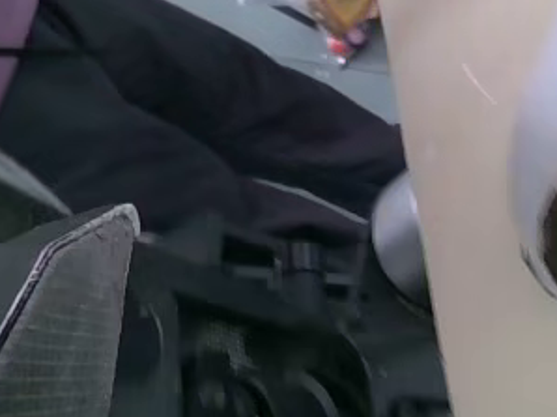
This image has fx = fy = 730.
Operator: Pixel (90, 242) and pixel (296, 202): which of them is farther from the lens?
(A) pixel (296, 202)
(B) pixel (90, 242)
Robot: A
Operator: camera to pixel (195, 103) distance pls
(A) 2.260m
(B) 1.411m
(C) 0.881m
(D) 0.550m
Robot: C
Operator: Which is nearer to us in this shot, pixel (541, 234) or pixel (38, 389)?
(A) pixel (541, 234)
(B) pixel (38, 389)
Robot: B
